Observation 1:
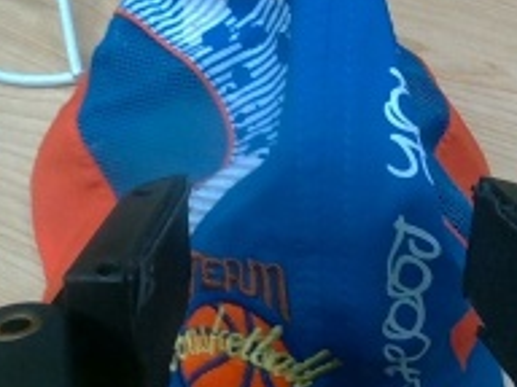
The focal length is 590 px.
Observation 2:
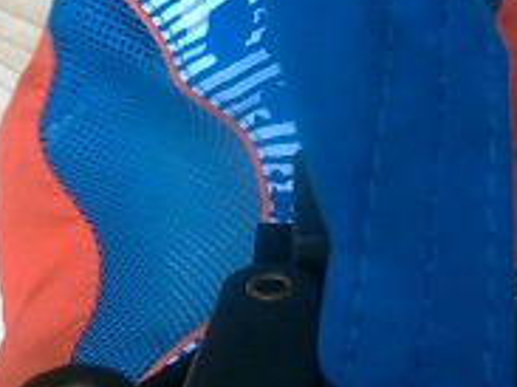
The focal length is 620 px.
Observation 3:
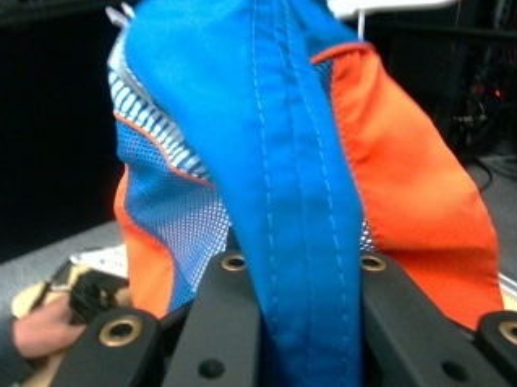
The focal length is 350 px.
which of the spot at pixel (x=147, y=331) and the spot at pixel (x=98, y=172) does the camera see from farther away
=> The spot at pixel (x=98, y=172)
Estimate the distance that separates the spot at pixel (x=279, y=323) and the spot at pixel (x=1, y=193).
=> About 163.0 cm
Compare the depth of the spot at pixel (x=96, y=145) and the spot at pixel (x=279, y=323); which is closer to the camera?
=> The spot at pixel (x=279, y=323)
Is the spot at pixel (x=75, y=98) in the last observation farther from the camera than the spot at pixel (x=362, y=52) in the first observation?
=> Yes
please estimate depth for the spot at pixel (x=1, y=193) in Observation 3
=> About 134.1 cm
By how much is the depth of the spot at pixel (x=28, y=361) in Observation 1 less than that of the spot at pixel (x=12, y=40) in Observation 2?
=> 12.9 cm
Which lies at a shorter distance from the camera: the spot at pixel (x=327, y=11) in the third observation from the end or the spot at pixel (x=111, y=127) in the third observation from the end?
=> The spot at pixel (x=327, y=11) in the third observation from the end
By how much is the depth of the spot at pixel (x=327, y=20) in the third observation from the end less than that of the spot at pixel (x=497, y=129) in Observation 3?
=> 167.8 cm
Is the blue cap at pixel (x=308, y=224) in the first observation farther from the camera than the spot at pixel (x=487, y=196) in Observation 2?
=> Yes
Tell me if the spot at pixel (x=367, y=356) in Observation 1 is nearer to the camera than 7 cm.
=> No
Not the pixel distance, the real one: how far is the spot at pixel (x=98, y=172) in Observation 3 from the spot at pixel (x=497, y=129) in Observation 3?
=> About 195.3 cm
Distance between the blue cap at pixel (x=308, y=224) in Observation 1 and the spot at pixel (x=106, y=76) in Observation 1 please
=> About 12.0 cm
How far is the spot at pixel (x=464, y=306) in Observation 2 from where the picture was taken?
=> About 6.6 cm
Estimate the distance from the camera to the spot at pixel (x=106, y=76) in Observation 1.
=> About 21.6 cm
